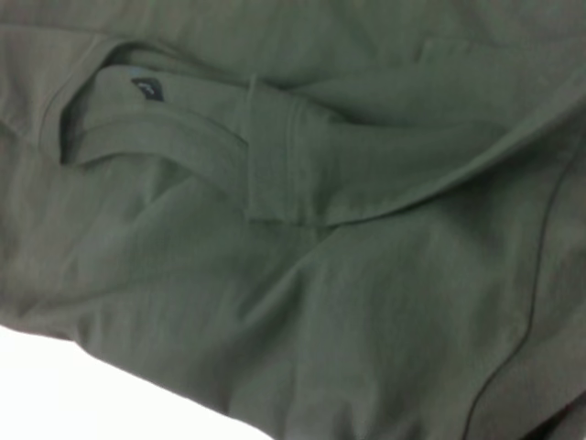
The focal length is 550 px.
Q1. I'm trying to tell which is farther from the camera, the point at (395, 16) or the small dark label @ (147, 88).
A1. The small dark label @ (147, 88).

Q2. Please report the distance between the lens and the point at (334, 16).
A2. Depth: 28.2 cm.

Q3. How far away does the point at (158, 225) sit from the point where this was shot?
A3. The camera is 29.4 cm from the point at (158, 225).

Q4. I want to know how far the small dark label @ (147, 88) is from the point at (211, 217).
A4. 9.5 cm or so.

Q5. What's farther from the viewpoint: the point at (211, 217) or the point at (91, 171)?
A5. The point at (91, 171) is deeper.

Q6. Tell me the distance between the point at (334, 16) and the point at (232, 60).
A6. The distance is about 6.2 cm.

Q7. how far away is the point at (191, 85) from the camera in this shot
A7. Close to 31.2 cm.

